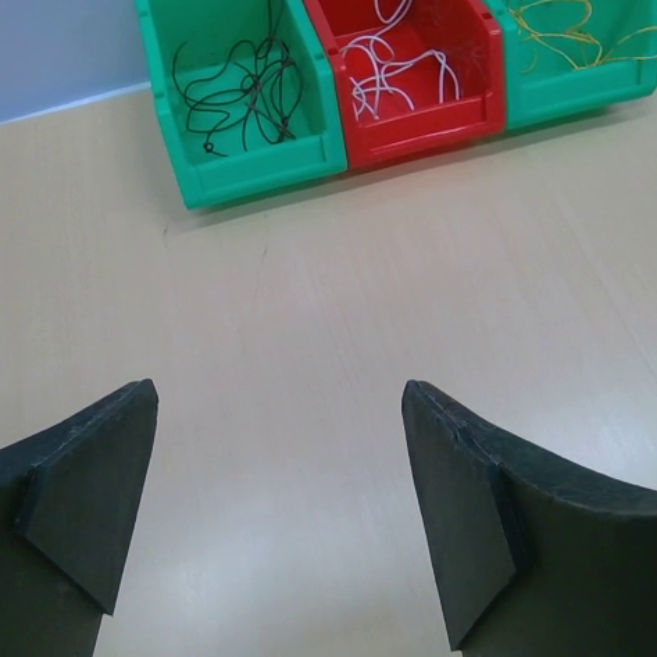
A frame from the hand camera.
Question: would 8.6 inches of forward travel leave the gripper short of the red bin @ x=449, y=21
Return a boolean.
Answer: True

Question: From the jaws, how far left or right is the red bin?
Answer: Right: 4.8 inches

